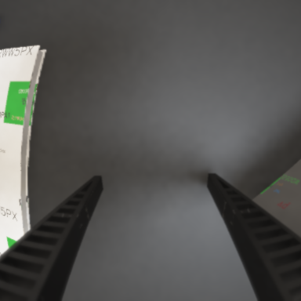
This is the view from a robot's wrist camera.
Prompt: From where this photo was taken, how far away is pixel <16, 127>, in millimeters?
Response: Around 110 mm.

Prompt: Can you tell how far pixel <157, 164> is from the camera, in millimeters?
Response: Maybe 116 mm.

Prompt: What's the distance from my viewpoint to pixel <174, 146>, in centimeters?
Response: Around 11.5 cm.

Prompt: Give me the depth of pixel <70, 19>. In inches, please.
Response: 4.4 in, roughly.

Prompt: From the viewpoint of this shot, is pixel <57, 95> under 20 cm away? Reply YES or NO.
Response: YES.

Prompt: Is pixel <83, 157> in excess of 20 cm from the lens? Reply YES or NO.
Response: NO.

